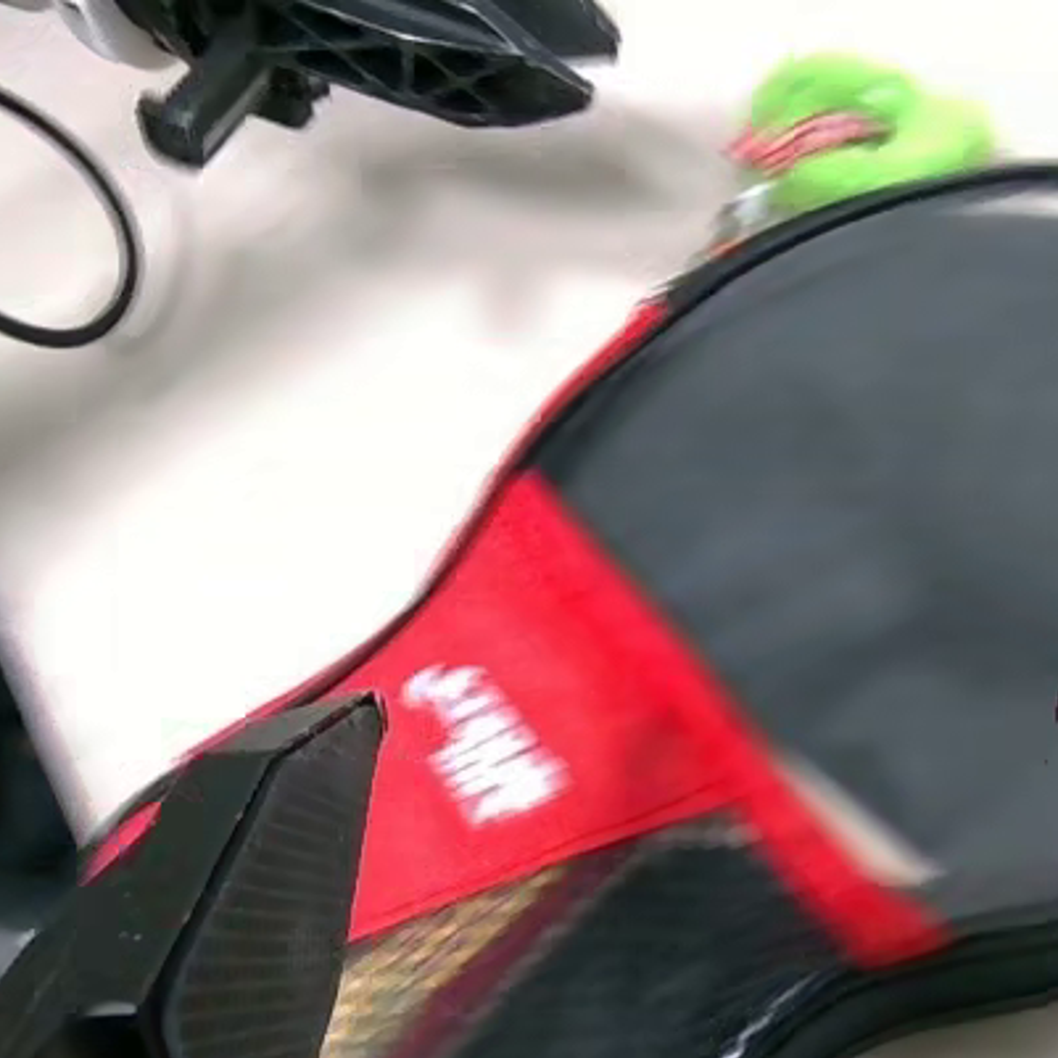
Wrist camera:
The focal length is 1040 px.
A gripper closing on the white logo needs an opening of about 0.02 metres.
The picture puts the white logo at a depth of 0.19 metres.
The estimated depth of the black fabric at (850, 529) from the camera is 0.21 metres.
